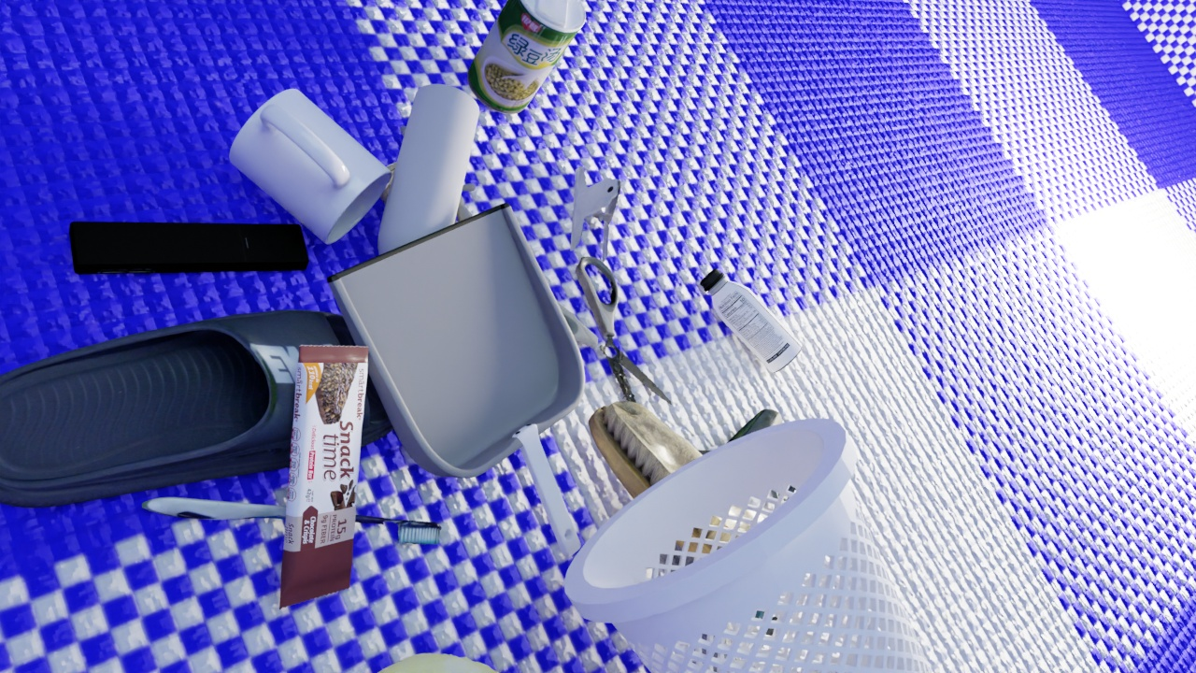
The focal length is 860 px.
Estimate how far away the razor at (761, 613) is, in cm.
74.3
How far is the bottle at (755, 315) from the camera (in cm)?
84.0
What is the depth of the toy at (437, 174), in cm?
73.2
